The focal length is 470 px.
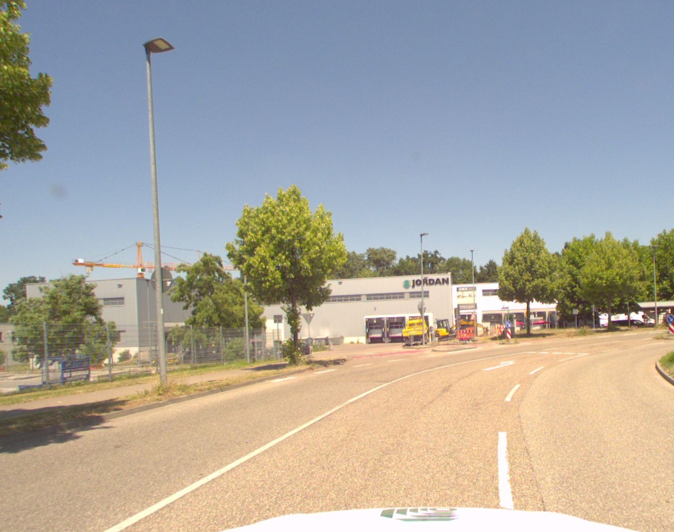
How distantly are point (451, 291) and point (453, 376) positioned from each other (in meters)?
65.3

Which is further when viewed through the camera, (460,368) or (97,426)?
(460,368)

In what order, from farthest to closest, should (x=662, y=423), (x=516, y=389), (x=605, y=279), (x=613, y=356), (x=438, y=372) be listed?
(x=605, y=279) > (x=613, y=356) > (x=438, y=372) > (x=516, y=389) > (x=662, y=423)

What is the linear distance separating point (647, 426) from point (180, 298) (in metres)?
39.1

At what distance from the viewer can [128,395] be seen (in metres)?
12.5

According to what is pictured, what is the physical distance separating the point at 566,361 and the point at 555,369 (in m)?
3.74

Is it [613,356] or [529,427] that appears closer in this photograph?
[529,427]

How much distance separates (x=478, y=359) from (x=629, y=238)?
134ft

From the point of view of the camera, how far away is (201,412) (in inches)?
368

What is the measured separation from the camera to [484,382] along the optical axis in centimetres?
1223

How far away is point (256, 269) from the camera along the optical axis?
18.7 m

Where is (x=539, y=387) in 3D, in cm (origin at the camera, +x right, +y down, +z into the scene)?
(509, 296, 1085)

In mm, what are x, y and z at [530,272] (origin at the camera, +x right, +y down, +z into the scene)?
(18648, 487, 42792)

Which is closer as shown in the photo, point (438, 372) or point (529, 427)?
point (529, 427)

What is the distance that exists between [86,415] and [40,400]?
204 inches

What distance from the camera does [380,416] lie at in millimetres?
8093

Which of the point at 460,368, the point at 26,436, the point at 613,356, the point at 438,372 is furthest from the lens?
the point at 613,356

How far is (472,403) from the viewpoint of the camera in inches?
349

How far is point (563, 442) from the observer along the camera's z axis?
5.54 m

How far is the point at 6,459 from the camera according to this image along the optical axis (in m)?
6.37

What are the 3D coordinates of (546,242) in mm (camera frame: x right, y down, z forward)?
(20298, -2343, 43303)

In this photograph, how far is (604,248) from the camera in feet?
134

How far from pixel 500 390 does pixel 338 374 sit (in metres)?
7.03
